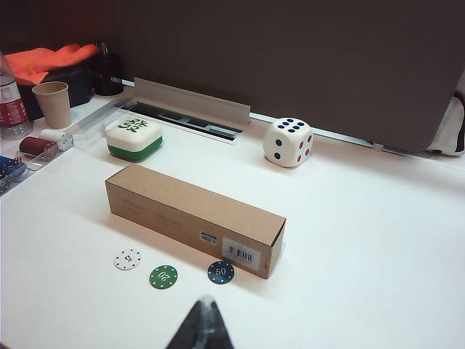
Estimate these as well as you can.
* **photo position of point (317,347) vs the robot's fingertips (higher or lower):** lower
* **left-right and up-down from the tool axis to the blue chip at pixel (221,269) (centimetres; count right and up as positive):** -1.8, -29.1
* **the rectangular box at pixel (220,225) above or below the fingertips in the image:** above
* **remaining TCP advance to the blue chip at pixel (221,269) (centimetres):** 27.7
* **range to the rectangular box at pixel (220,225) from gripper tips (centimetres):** 37.1
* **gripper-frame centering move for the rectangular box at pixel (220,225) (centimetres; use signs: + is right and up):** -2.0, -22.4
